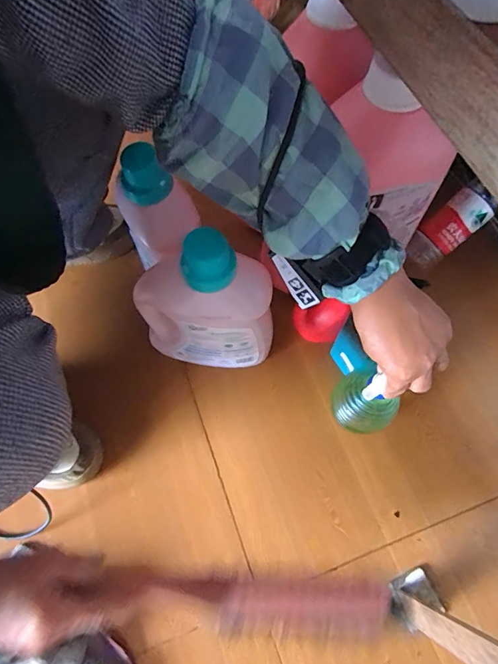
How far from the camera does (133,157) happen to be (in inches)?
17.74

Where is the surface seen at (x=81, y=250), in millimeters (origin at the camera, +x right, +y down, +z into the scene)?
(-257, -125, 613)

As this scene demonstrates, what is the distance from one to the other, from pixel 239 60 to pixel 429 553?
1.902 feet

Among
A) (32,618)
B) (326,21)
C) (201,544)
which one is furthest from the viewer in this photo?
(201,544)

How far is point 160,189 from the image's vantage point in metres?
0.49

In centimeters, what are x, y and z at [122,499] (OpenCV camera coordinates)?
(-17.4, 23.1, 54.5)

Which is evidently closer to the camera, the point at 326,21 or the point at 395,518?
the point at 326,21

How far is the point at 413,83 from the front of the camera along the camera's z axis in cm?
19.8

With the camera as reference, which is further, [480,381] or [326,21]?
[480,381]

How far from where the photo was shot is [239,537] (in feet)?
1.72

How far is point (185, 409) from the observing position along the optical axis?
59.9cm

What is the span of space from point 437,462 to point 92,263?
2.028ft

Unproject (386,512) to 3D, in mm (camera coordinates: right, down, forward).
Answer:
(185, 244, 538)

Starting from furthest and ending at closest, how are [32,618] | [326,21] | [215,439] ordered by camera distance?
[215,439] > [326,21] > [32,618]

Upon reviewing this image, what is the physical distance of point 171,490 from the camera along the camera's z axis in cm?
54.9

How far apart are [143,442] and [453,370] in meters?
0.48

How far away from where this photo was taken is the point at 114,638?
0.47 m

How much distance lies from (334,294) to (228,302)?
143 millimetres

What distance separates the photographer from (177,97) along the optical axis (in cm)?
26.2

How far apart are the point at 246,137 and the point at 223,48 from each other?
5.2 centimetres

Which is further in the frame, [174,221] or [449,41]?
[174,221]

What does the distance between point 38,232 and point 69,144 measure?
3.47 inches

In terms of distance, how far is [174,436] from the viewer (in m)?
0.58
